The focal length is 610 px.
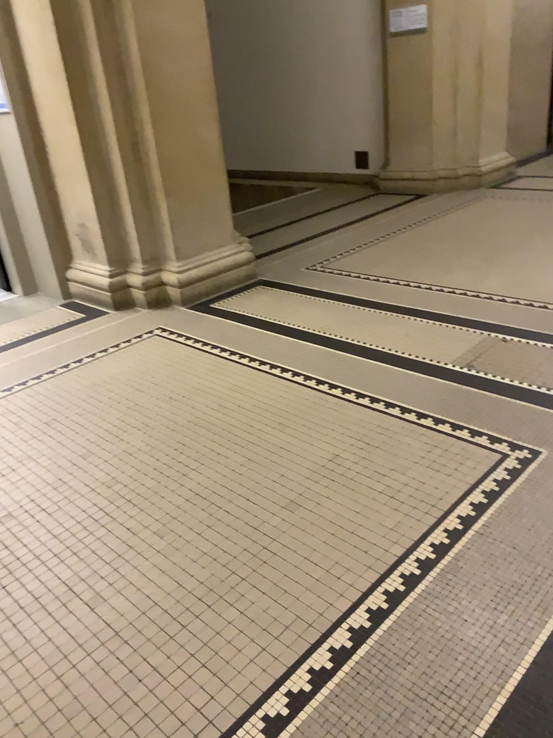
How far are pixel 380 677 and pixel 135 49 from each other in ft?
11.6

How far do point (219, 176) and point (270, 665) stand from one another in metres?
3.34

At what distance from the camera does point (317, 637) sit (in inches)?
59.1

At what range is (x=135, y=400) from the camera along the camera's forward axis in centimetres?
293

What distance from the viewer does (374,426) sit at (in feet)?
8.18

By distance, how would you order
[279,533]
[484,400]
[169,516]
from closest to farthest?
[279,533], [169,516], [484,400]

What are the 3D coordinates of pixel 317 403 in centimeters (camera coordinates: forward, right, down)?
(271, 18, 19)

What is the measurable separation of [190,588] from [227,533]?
25 cm

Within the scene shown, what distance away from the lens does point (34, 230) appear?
14.8ft

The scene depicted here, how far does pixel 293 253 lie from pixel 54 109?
6.46 feet

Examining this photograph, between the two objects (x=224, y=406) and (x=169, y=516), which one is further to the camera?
(x=224, y=406)

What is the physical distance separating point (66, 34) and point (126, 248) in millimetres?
1307

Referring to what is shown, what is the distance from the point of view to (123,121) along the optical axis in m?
3.86

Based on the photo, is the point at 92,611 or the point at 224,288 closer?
the point at 92,611

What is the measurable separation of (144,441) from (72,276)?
2.15 metres

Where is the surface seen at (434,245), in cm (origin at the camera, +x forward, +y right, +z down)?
(468, 122, -88)

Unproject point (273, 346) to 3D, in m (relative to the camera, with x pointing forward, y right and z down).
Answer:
(3.36, -0.01, -0.08)

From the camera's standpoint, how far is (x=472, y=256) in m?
4.37

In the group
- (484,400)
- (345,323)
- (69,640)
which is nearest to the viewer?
(69,640)

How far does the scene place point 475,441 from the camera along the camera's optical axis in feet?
7.64

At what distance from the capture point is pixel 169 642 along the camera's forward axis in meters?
1.62

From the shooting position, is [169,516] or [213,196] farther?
[213,196]

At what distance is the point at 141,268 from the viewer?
13.8 feet
